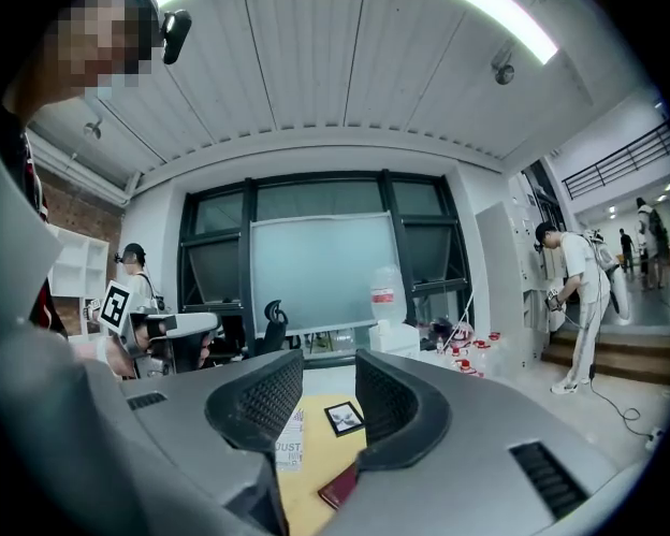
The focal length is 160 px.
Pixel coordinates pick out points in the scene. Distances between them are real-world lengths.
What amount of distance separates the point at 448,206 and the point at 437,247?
62.8cm

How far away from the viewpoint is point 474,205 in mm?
1578

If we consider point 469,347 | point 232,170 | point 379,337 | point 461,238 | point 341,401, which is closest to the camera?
point 341,401

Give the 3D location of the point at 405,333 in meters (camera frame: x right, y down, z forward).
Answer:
(0.497, 0.461, 1.048)

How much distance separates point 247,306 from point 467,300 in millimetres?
2605

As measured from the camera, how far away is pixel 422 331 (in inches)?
82.33

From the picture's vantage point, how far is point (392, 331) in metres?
1.044

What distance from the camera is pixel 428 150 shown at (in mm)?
1582

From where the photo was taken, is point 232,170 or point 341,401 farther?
point 232,170

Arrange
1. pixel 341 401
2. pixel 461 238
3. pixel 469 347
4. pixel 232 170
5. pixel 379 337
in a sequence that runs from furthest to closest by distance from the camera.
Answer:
pixel 461 238 > pixel 232 170 > pixel 469 347 > pixel 379 337 > pixel 341 401

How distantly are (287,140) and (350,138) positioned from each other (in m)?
0.679

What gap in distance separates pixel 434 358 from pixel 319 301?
133.9 cm

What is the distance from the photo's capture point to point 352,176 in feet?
6.132

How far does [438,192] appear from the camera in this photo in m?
2.035

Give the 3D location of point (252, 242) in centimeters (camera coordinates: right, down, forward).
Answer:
(-91.6, -29.0, 168.7)

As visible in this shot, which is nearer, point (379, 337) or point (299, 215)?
point (379, 337)

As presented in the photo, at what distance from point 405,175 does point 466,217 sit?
37.79 inches

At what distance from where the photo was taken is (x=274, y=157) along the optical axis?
4.839ft

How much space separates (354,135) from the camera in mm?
1490

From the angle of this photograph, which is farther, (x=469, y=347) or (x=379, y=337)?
(x=469, y=347)

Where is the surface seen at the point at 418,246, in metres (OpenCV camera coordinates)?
(1.043, -0.271, 1.902)

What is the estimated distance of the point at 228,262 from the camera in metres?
1.690

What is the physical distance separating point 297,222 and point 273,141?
949mm
